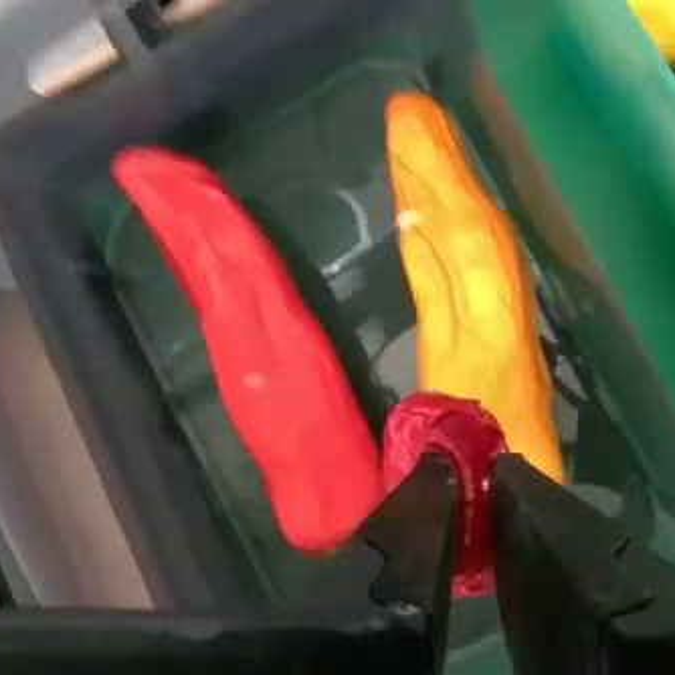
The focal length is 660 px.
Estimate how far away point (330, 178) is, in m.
0.206
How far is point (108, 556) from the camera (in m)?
0.212
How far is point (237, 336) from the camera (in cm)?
18.4
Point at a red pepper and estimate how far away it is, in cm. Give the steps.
Location: (281, 376)
Endpoints: (210, 358), (308, 311)
Span in the image = √((308 - 210)² + (358 - 311)²) = 109 px
Real span ≈ 3.1 cm
Depth = focal length · real span / span in the image = 660 · 3.1 / 109 = 18.8 cm
